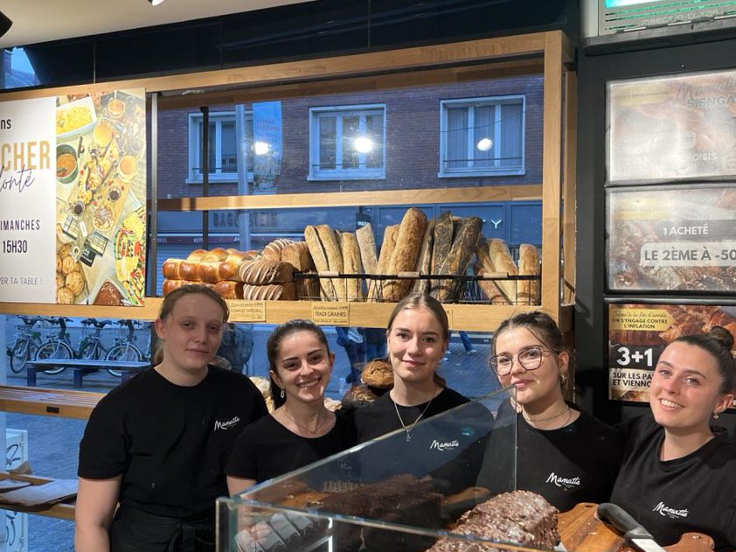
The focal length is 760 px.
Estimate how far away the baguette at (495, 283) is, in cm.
235.7
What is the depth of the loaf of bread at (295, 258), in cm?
268.9
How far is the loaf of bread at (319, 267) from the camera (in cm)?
267.0
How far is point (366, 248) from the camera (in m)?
2.629
